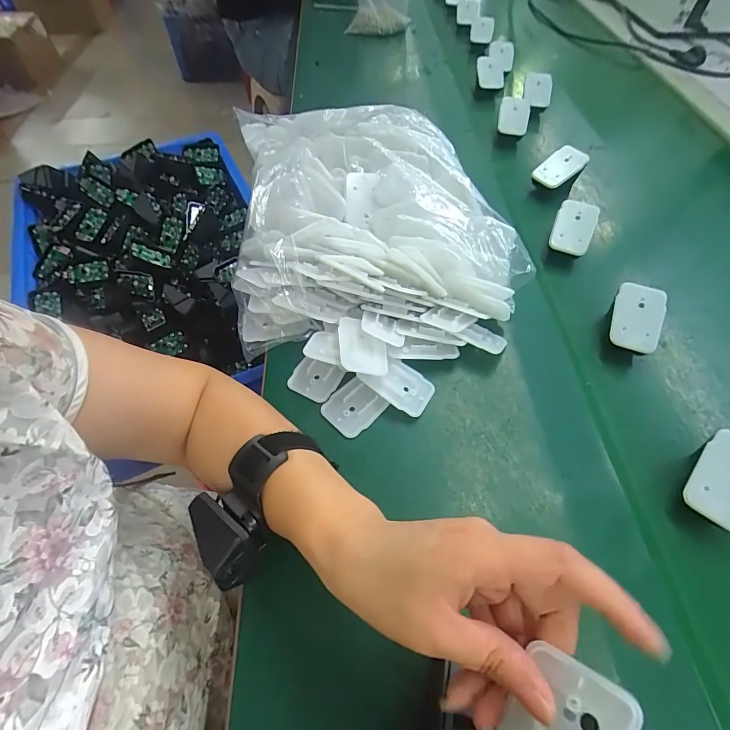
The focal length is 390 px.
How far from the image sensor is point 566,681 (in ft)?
0.549

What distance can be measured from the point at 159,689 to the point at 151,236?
1.993ft

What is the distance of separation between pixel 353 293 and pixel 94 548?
0.274 meters

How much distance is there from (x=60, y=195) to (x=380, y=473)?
720mm

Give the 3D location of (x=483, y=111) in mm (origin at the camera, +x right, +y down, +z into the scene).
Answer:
(195, -416, 646)

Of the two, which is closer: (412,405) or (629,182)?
(412,405)

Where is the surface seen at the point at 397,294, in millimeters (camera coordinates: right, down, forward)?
(32, -69, 387)

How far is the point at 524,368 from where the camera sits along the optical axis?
37.5 cm

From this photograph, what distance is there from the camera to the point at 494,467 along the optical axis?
1.078 ft

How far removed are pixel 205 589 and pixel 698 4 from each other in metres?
1.142

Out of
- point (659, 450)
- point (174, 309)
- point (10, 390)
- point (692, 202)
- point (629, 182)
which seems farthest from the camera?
point (629, 182)

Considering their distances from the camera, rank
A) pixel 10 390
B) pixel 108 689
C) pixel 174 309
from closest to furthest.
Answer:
1. pixel 10 390
2. pixel 108 689
3. pixel 174 309

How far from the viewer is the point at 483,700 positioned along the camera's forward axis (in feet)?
0.599

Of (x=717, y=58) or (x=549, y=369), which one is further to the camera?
(x=717, y=58)

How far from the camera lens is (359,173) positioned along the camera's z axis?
410mm

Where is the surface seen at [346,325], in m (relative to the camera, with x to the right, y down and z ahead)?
(-0.017, -0.037, 0.370)

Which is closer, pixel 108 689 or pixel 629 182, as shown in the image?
pixel 108 689

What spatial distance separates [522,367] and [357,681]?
283mm

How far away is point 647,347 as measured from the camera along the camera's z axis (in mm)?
368

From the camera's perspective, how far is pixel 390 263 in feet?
1.250

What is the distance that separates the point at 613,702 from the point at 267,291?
36.8 cm

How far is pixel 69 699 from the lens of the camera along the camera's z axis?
203mm

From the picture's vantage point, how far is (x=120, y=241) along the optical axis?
2.075ft
